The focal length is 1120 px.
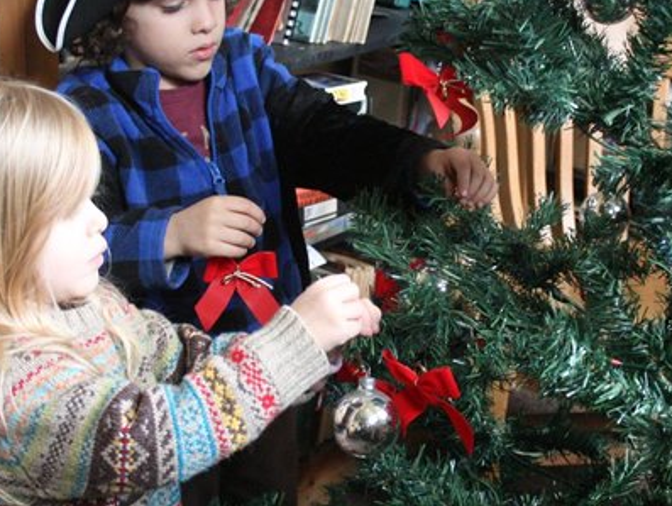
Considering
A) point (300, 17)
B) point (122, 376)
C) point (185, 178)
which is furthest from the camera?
point (300, 17)

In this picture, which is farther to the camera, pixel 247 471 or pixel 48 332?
pixel 247 471

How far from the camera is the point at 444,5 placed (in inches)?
35.3

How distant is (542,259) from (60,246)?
408 mm

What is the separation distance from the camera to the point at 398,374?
944 mm

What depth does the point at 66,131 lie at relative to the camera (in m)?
0.94

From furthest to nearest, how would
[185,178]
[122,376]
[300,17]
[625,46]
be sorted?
[300,17], [185,178], [122,376], [625,46]

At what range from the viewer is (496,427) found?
1.02 metres

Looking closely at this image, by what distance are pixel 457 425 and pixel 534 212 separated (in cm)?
20

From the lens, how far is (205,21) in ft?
4.04

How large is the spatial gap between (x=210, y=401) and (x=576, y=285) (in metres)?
0.33

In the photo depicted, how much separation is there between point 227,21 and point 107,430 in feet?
2.60

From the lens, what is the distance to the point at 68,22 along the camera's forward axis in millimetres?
1159

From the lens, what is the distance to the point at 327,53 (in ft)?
5.51

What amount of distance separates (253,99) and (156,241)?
272 millimetres

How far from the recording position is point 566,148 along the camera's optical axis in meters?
1.92

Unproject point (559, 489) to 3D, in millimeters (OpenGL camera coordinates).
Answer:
(203, -216, -1008)

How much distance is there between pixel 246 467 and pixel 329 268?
60cm

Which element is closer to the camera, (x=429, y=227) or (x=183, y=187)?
(x=429, y=227)

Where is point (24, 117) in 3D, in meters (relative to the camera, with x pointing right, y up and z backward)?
(-0.25, 0.11, -0.93)

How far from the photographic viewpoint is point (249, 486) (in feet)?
4.58

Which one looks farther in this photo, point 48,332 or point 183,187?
point 183,187

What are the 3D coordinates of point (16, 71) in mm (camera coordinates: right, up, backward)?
(-354, 201, -1258)
